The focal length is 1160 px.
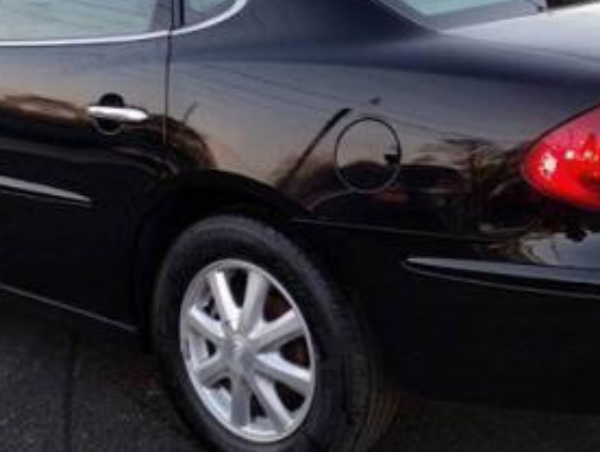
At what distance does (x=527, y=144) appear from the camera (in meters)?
2.47

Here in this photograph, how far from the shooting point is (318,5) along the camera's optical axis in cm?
289

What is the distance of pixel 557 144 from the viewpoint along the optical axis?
2.44 m

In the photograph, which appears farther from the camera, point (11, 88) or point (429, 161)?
point (11, 88)

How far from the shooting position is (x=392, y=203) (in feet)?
8.62

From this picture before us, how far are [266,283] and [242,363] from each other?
26 centimetres

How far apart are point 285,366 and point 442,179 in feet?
2.31

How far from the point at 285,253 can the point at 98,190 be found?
2.21 feet

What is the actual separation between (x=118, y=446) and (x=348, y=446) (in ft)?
2.58

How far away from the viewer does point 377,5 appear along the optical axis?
2.86 m

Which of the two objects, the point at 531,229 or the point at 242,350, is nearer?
the point at 531,229

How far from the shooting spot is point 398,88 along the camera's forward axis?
2.64 m

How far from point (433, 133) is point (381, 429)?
83 centimetres

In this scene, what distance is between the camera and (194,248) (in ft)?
10.00

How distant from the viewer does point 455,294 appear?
2594mm

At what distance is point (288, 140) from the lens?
2785 millimetres

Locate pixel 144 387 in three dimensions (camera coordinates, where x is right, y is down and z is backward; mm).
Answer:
(-502, 521, -3746)

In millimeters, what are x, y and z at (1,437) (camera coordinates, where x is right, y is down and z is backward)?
(-886, 627, -3439)

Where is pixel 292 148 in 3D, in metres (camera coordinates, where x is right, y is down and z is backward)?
(-0.02, -0.19, -2.77)

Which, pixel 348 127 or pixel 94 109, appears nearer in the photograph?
pixel 348 127

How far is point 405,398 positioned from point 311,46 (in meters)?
1.28
